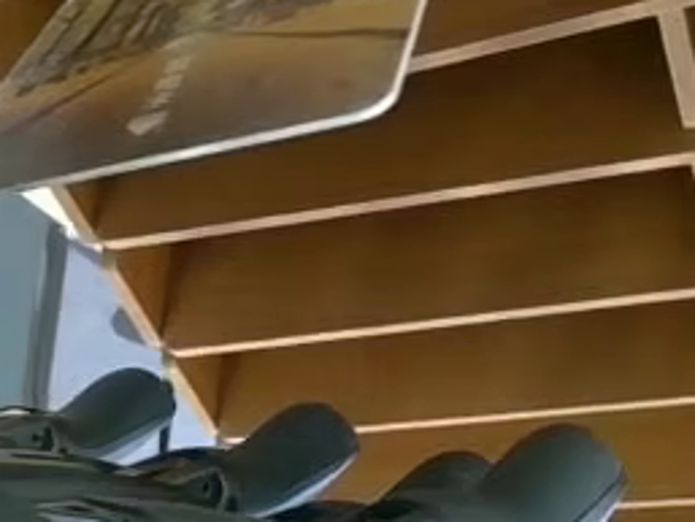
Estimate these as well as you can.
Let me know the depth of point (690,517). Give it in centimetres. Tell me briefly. Looks like 24.3 cm.
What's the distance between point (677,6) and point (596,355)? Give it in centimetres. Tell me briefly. Estimated: 7.7 cm.
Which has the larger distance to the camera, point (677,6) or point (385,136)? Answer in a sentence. Point (385,136) is deeper.
